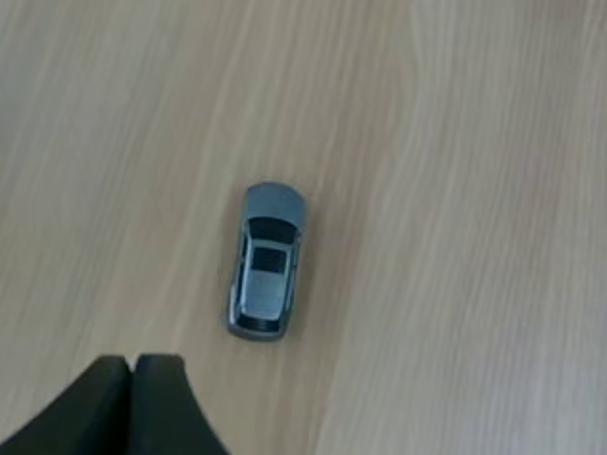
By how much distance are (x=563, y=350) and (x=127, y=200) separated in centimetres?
20.0

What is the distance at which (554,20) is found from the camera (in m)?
0.37

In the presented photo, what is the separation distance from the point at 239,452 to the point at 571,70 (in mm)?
233

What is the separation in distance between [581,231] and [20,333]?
25.1 cm

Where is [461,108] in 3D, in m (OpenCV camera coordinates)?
(0.073, -0.056, 0.354)

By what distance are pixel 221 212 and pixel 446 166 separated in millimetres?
105

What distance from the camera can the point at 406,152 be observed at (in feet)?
1.14

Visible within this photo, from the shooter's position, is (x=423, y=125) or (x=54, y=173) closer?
(x=54, y=173)

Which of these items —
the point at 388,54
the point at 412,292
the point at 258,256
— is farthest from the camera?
the point at 388,54

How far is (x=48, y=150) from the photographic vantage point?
0.33 metres

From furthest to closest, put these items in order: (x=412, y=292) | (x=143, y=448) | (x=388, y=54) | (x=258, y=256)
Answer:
(x=388, y=54) → (x=412, y=292) → (x=258, y=256) → (x=143, y=448)

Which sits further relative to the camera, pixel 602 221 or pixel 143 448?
pixel 602 221

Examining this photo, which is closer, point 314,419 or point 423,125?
point 314,419

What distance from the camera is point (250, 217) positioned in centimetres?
31.6

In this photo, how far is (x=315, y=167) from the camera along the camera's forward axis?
13.41 inches

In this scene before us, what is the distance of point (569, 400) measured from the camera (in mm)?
332

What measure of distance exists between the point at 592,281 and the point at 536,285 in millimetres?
25

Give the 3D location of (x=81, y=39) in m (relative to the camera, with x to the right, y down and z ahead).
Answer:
(-0.106, -0.090, 0.341)

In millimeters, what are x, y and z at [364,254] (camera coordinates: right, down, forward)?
(26, 11, 335)

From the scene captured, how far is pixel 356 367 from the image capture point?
32.5 centimetres

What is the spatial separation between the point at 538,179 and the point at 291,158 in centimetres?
11.3

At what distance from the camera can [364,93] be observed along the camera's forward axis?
35.1 centimetres

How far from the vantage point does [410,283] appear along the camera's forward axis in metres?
0.34
